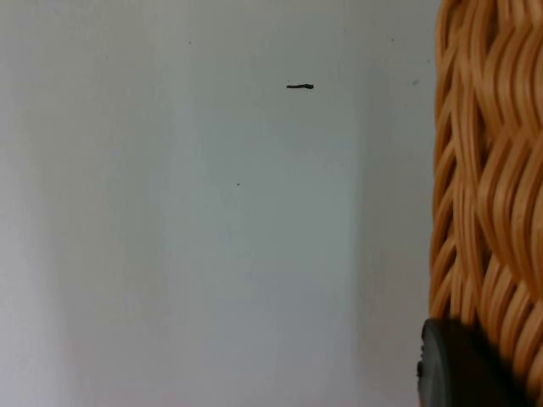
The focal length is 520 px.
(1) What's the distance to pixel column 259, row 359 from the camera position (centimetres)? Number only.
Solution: 28.5
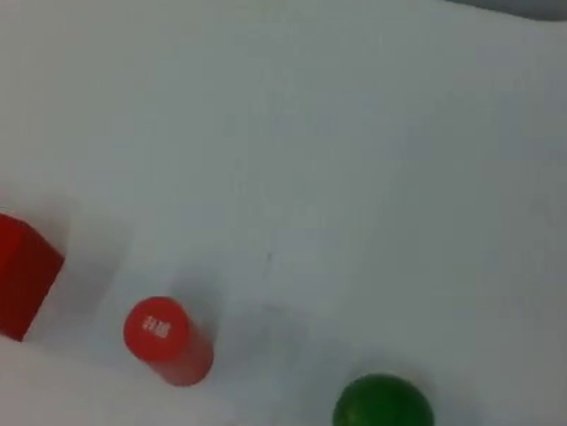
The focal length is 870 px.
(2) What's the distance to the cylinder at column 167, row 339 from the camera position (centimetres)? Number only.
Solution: 35.8
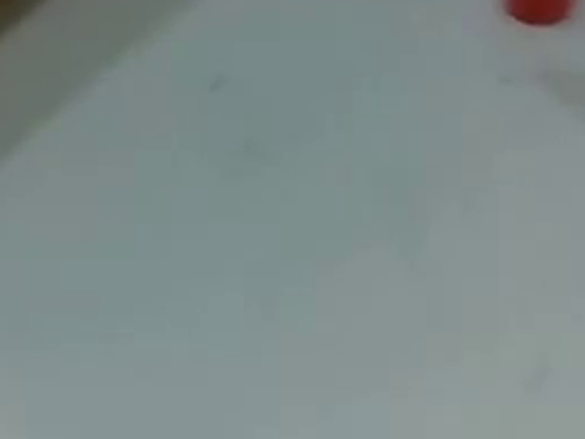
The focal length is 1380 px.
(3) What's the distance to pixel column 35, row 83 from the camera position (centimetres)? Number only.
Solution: 53.2
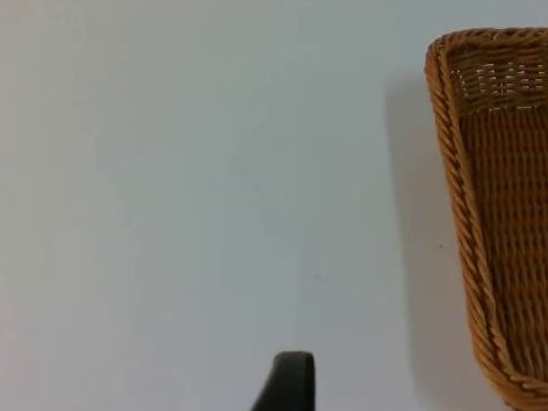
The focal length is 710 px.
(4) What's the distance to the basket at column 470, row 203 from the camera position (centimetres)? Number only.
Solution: 42.0
